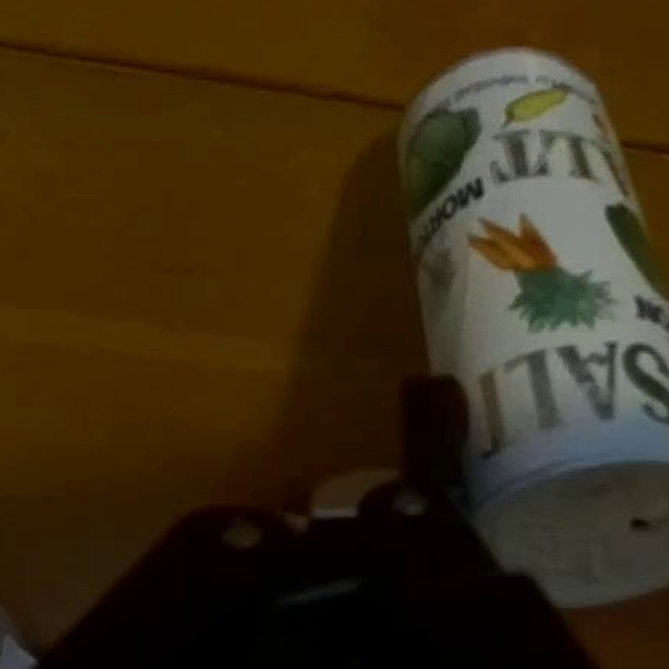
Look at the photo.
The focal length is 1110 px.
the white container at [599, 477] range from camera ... 14.9 cm
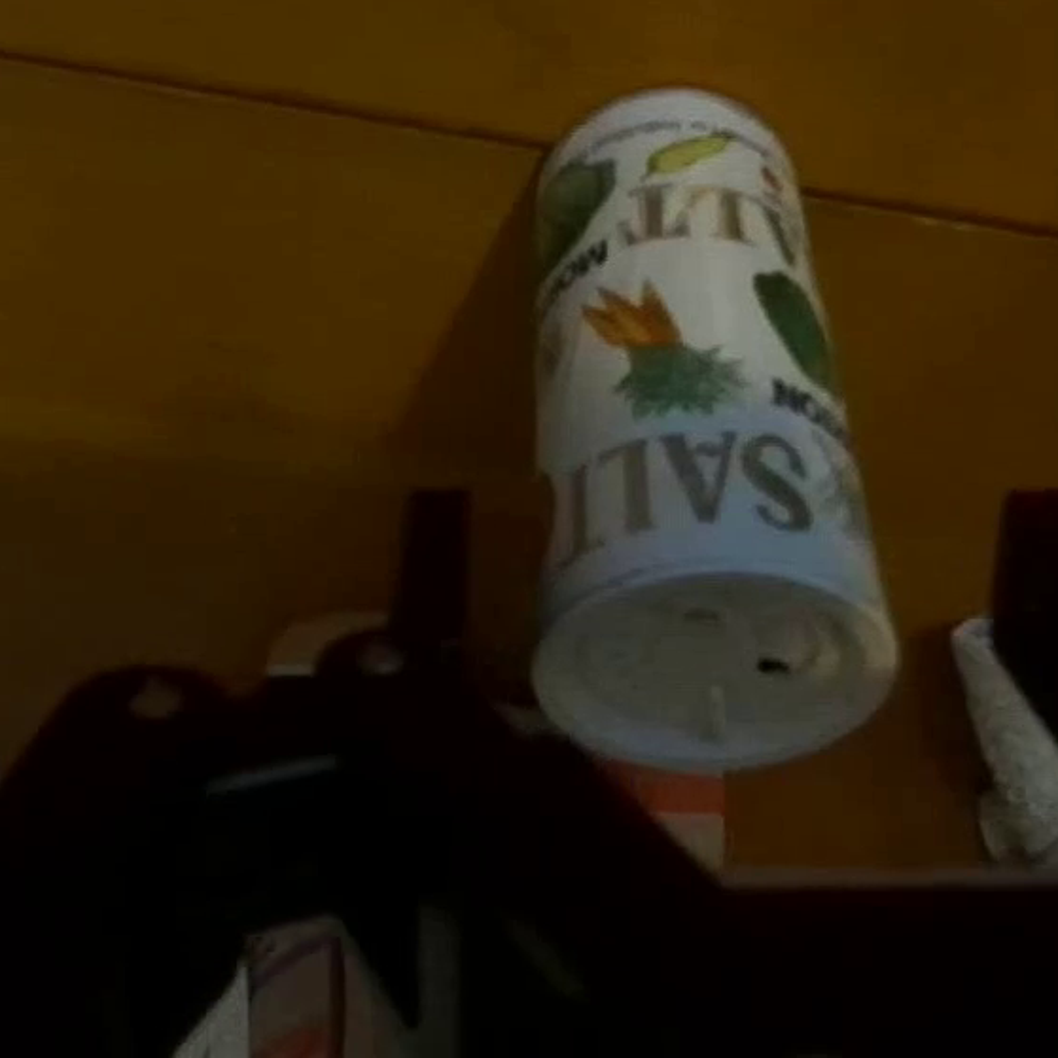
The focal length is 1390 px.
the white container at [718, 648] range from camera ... 15.3 cm
